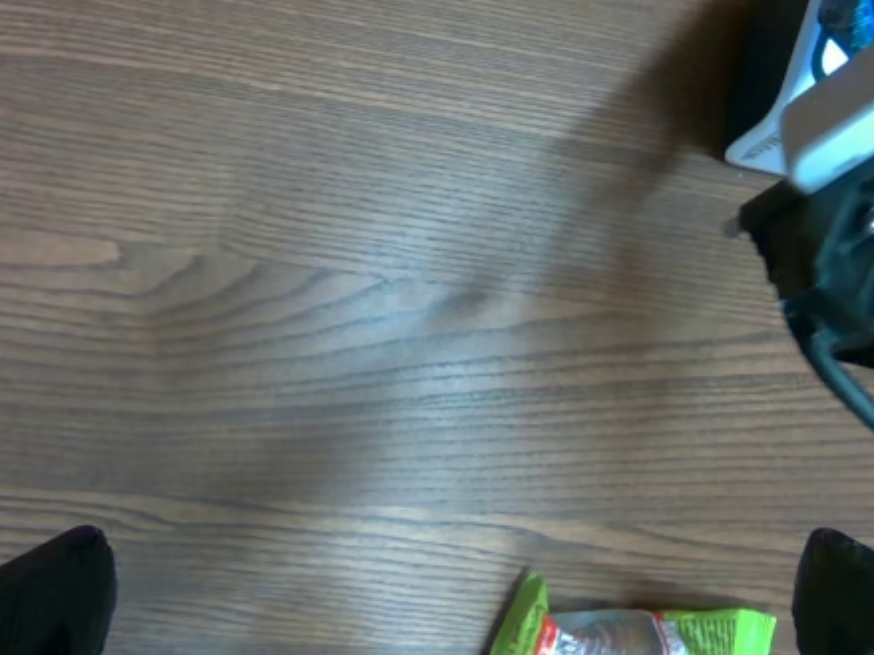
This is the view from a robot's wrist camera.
Which vertical adjustment, up or down in the camera picture, aims the jaws straight at the green snack packet at [598, 652]? Answer: down
For the green snack packet at [598, 652], what's the left/right correction for the gripper? Answer: 8.6 cm to the right
How far ahead of your fingertips is the green snack packet at [598, 652], counting only the way the gripper faces? Answer: about 17.6 cm
